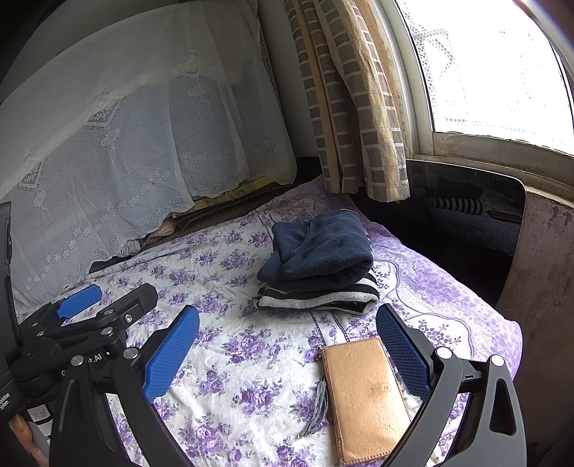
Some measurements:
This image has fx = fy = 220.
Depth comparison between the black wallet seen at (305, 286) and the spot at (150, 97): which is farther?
This photo doesn't show any black wallet.
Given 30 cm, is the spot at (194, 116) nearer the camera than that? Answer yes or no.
No.
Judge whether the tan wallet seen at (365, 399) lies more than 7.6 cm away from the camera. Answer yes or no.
Yes.
